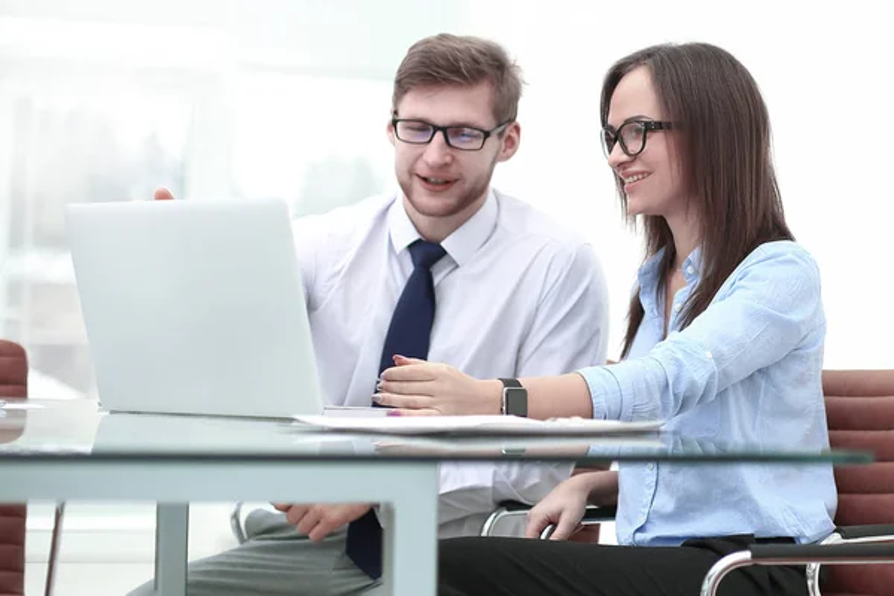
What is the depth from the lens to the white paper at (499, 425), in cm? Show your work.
Edges: (308, 425), (661, 425)
True size across the line of sight ≈ 27.9 cm
Size in the image = 661 - 308 = 353 px
Focal length ≈ 2270 px
Depth = focal length × true size / size in the image = 2270 × 27.9 / 353 = 179.4 cm
